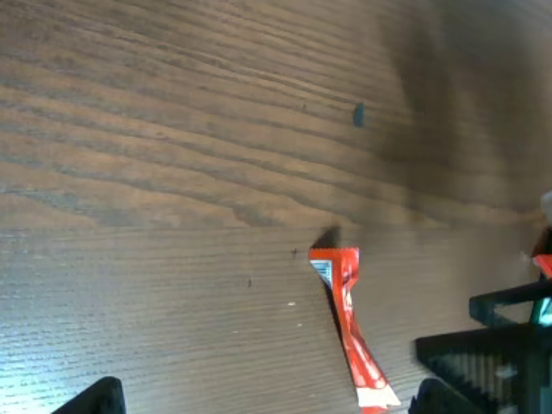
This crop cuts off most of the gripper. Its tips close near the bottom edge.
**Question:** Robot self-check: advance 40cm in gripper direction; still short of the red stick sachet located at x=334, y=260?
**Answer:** no

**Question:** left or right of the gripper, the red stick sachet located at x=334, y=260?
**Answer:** right

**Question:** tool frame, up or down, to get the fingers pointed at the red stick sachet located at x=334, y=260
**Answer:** down

